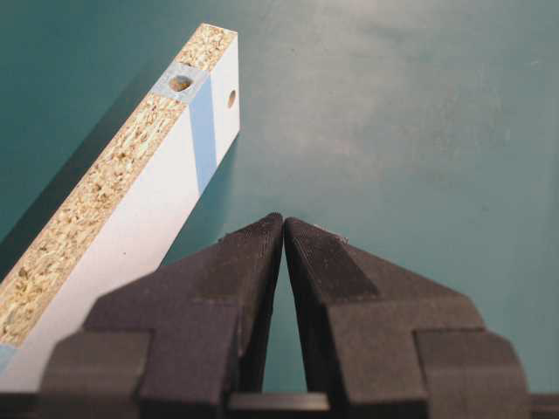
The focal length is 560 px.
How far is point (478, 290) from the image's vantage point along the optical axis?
0.683ft

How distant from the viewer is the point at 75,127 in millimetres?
247

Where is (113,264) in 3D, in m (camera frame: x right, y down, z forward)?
(-0.048, 0.018, 0.172)

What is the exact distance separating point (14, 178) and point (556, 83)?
0.857 feet

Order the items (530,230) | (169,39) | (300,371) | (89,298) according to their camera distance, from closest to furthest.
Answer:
(89,298) < (300,371) < (530,230) < (169,39)

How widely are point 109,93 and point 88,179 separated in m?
0.11

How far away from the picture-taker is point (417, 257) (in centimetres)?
21.6

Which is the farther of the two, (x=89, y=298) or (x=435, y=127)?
(x=435, y=127)

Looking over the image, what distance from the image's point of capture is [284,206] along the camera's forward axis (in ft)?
0.75

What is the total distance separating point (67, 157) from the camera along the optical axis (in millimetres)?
238

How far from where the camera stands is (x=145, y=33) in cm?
28.7

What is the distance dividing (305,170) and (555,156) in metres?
0.11

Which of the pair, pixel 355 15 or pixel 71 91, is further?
pixel 355 15

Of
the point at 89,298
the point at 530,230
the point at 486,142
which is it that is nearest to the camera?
the point at 89,298

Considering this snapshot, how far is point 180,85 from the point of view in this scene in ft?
0.64

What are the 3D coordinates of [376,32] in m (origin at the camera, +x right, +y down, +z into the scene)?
(0.058, -0.093, 0.297)

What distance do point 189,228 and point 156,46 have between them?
111 millimetres

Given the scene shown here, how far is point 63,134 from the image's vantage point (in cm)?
24.5

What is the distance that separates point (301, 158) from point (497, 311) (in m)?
0.10

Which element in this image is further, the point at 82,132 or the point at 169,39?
the point at 169,39

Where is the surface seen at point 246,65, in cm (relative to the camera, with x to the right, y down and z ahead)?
(-1.1, -7.0, 27.7)

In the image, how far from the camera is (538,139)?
25.5cm

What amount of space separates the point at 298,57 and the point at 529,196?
12.9 centimetres
